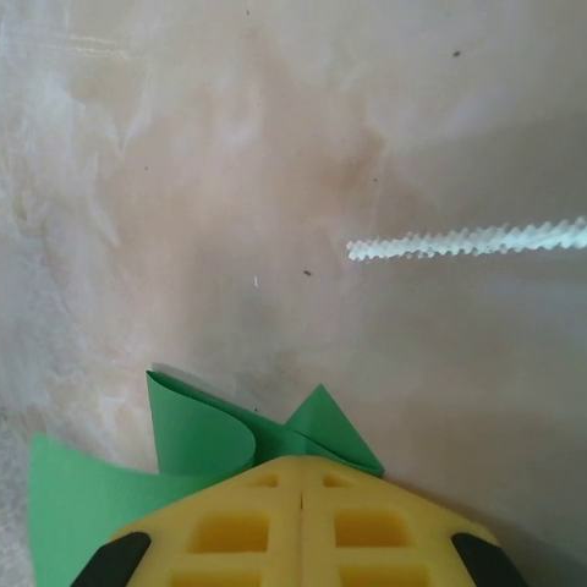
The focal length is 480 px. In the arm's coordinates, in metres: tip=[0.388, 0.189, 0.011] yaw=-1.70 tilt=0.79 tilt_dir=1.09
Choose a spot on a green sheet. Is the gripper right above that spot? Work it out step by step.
Green sheet: pixel (209, 439)
Going straight down, the gripper lands at: (318, 471)
Error right in the picture ≈ -0.033 m
Error up in the picture ≈ -0.004 m
Picture right, in the arm's axes = (cos(yaw), sin(yaw)) = (cos(-1.70), sin(-1.70)) = (-0.129, -0.992)
Picture up, in the arm's axes = (-sin(yaw), cos(yaw)) = (0.992, -0.129)
Move = error right × picture right + error up × picture up = -0.033 × (-0.129, -0.992) + (-0.004) × (0.992, -0.129) = (0.000, 0.033) m
New position = tip + move = (0.388, 0.189) + (0.000, 0.033) = (0.388, 0.222) m
Length of the move = √(0.000² + 0.033²) = 0.033 m
Lined up (within 0.02 m)? 0.033 ≥ 0.02, so no
